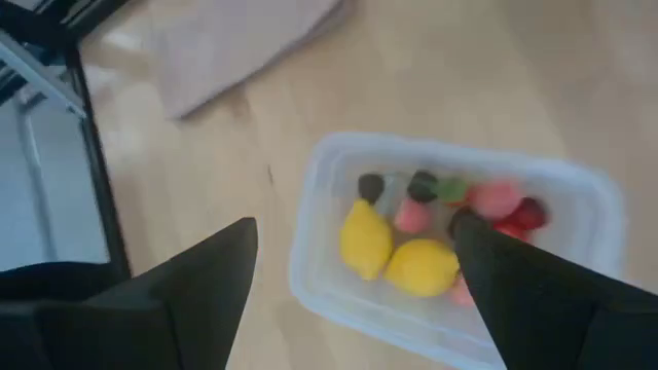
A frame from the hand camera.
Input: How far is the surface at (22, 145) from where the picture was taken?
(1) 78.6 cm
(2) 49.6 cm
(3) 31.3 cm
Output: 2
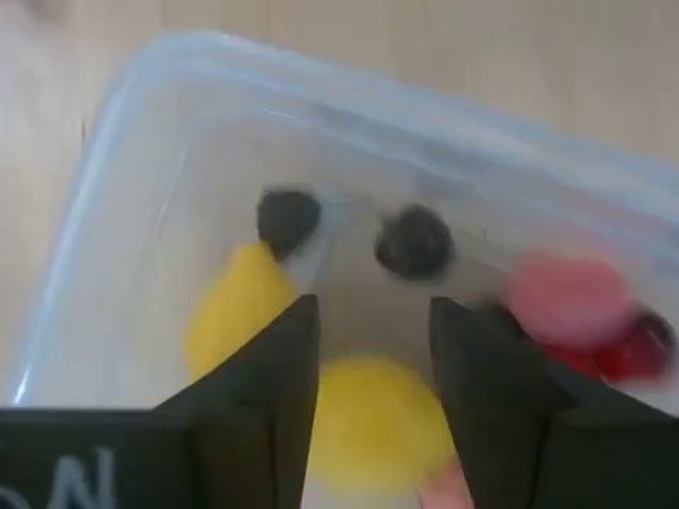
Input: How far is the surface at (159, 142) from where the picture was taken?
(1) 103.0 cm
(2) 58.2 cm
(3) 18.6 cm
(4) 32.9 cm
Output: 3
